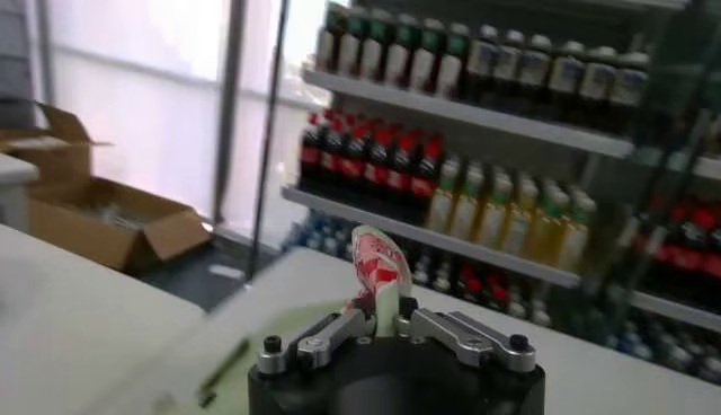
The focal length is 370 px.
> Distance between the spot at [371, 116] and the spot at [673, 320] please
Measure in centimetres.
116.9 cm.
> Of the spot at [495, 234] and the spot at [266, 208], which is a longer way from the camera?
The spot at [266, 208].
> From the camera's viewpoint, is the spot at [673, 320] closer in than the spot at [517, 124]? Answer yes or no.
No.
